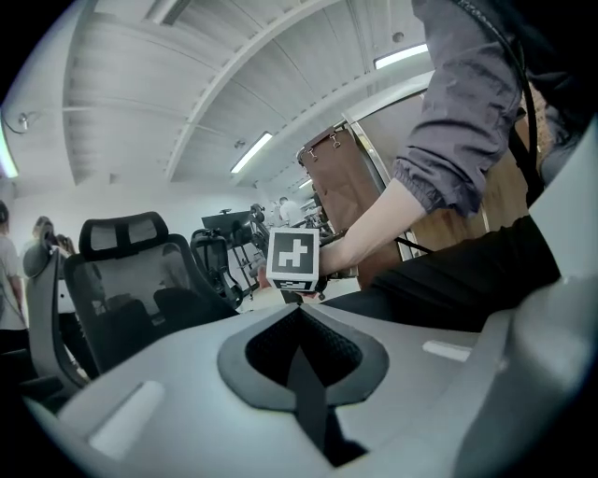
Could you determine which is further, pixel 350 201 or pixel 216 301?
pixel 350 201

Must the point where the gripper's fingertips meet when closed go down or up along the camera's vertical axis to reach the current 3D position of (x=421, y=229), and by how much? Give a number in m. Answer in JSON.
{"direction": "up", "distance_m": 0.083}

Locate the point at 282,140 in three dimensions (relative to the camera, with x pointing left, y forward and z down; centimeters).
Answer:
(40.0, 294.3, -227.4)

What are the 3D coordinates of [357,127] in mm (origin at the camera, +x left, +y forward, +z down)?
(-252, 501, -478)

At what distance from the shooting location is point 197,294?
40.7 cm

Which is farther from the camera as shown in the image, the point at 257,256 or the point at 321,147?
the point at 257,256

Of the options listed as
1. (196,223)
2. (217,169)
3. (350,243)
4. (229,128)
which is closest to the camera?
(350,243)

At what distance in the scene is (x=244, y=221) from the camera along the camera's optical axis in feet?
10.423

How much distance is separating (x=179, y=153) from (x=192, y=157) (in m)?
0.419

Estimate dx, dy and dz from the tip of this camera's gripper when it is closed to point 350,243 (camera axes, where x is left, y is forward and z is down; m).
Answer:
(-0.070, 0.099, -0.043)

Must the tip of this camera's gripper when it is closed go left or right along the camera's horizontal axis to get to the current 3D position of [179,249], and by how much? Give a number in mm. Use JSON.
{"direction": "left", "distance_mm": 523}

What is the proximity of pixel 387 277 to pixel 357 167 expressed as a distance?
0.507 metres

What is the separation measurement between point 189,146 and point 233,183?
5.830 feet

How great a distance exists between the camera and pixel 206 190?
287.7cm

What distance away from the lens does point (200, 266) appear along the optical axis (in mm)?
1069

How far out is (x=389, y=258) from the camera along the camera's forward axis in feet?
1.936

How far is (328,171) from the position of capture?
631 millimetres

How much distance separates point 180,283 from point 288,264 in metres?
0.481

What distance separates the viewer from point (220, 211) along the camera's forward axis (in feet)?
9.527

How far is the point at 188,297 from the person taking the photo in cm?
37.8

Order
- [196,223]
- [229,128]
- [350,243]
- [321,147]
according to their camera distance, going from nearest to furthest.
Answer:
[350,243]
[321,147]
[229,128]
[196,223]

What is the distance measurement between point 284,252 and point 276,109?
3.094 m

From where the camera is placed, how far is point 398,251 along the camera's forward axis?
567mm

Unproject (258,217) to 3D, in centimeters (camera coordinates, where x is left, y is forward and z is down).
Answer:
(50.3, 167.1, -23.9)

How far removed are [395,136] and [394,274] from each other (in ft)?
1.841

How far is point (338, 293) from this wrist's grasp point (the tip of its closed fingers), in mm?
1474

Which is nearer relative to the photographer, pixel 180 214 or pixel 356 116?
pixel 356 116
